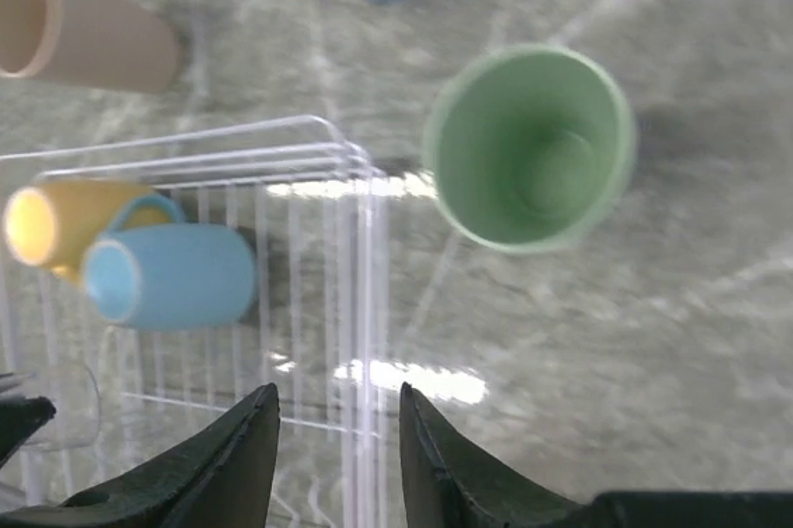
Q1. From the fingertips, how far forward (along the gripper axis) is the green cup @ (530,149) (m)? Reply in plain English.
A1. 0.235 metres ahead.

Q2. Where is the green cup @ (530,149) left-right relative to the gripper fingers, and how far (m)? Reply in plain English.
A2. That's 0.116 metres to the right.

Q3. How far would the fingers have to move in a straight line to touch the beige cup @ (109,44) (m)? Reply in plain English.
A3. Looks like 0.369 metres.

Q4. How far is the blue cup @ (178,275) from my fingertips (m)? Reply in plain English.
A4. Approximately 0.261 metres.

